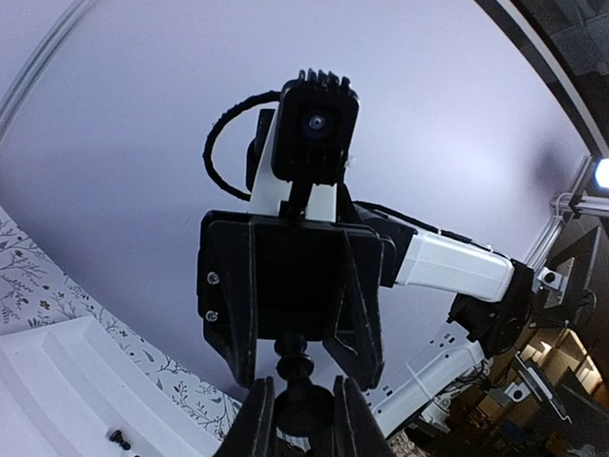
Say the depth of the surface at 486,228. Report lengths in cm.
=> 61.2 cm
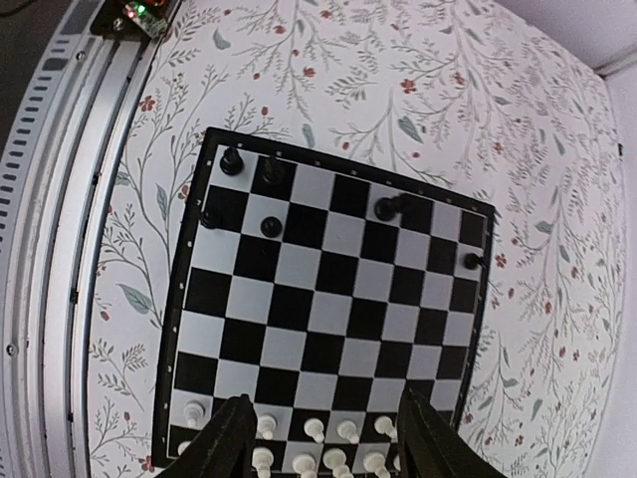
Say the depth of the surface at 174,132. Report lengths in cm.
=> 25.7 cm
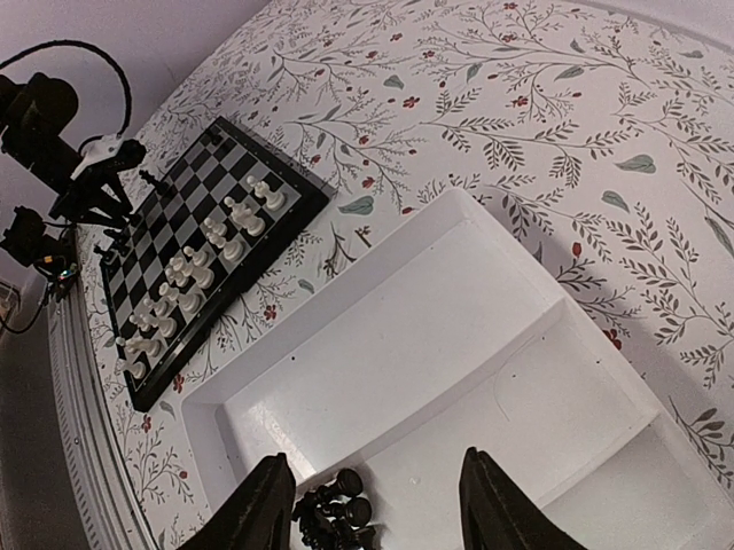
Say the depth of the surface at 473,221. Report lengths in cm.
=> 26.6 cm
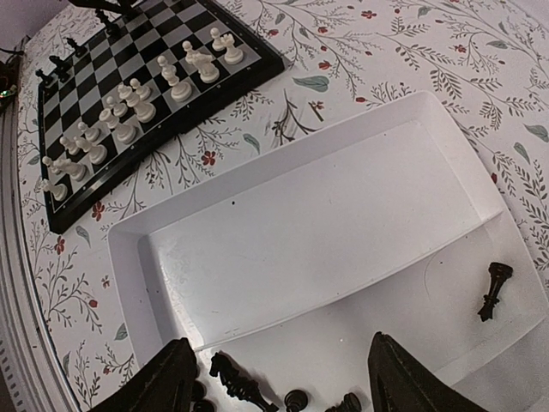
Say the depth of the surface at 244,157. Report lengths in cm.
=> 23.4 cm
